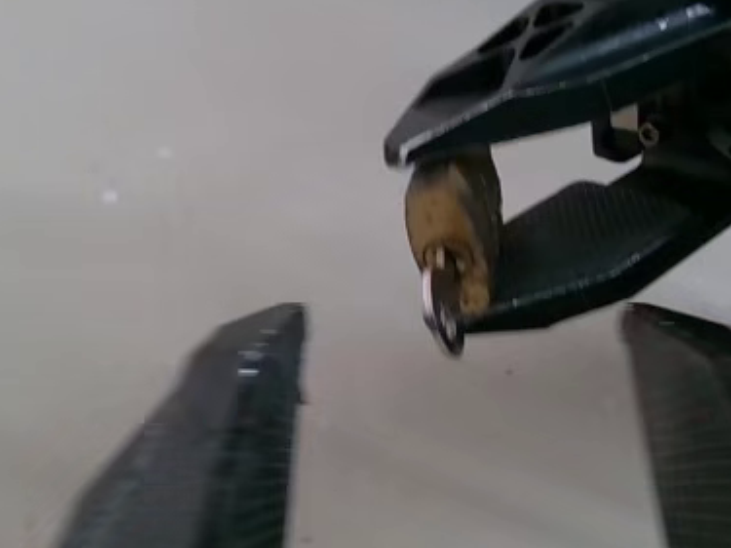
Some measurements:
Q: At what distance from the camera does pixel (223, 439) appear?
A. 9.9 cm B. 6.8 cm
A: B.
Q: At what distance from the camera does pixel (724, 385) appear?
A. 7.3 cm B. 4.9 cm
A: A.
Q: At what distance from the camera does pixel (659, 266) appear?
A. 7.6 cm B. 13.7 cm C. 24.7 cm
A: B.
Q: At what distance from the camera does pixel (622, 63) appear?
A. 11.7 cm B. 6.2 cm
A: A.
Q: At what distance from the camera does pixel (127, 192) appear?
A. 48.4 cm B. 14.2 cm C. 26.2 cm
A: C.
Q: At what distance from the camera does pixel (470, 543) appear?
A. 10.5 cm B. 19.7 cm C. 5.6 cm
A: B.
